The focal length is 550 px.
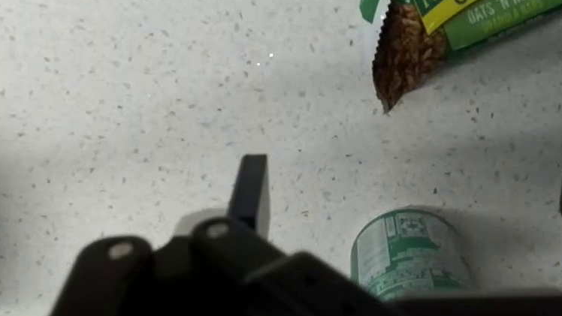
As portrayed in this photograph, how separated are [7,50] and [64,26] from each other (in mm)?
30

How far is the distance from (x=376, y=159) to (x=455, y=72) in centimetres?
5.4

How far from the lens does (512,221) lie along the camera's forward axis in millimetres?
263

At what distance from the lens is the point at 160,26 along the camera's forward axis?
246mm

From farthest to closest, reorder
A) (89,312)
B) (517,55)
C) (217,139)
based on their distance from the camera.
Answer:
(217,139) > (517,55) > (89,312)

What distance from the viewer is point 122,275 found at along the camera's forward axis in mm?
104

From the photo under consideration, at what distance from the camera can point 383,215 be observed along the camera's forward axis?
0.26 meters

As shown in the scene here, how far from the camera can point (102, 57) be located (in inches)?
9.99

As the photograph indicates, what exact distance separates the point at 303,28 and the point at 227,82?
0.04 meters

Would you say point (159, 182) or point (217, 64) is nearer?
point (217, 64)

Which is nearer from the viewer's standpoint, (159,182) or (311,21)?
(311,21)

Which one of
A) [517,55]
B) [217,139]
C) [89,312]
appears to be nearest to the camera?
[89,312]

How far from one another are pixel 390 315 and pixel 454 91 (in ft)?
0.59

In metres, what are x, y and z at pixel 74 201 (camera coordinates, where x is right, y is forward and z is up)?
(-0.102, 0.282, -0.021)

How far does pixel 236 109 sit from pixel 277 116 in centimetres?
1.9

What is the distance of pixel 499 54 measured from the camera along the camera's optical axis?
236 millimetres

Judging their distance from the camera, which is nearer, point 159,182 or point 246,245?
point 246,245

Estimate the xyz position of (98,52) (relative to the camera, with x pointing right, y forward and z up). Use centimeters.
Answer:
(-8.3, 25.3, 4.8)

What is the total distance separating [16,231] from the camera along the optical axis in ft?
0.96

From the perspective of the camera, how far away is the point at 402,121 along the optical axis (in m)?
0.25

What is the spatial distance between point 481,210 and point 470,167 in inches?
0.90

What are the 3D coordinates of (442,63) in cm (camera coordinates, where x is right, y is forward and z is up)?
(7.2, 23.8, 4.2)

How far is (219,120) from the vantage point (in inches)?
10.20
